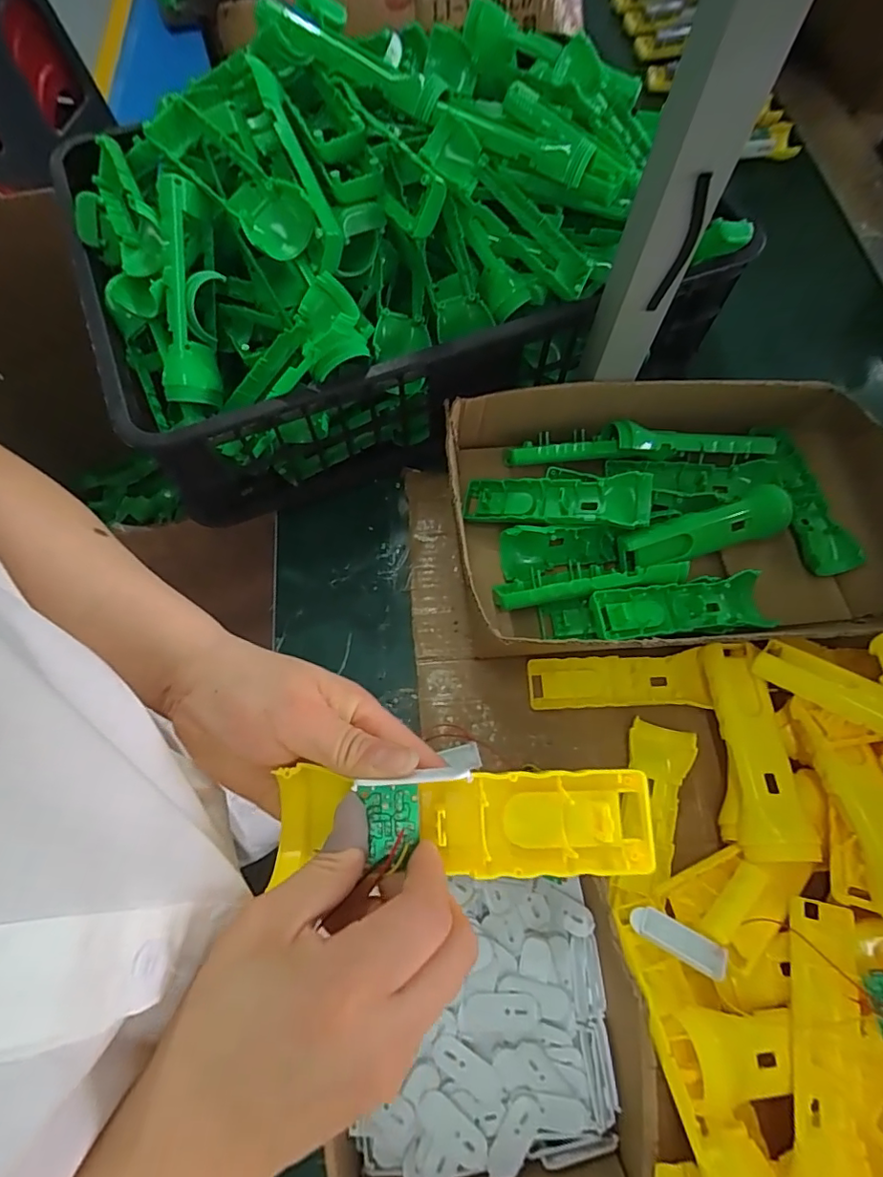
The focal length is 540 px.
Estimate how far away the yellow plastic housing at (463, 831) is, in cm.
23.9
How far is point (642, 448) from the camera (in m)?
0.508
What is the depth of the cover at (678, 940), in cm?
35.6
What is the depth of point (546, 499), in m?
0.482
